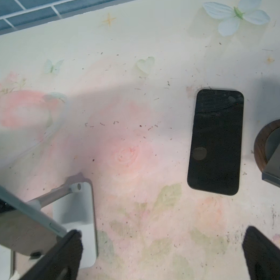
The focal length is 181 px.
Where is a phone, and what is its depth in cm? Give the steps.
Location: (215, 141)
Endpoints: (212, 192), (220, 89)
Size in the image = sqrt((220 - 212)^2 + (192 - 89)^2) = 103 px
Physical size: about 14.8 cm
Distance = focal length * physical size / size in the image = 181 * 14.8 / 103 = 26.0 cm
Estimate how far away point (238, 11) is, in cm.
33.4
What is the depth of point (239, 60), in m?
0.307
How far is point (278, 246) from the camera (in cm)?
23.3
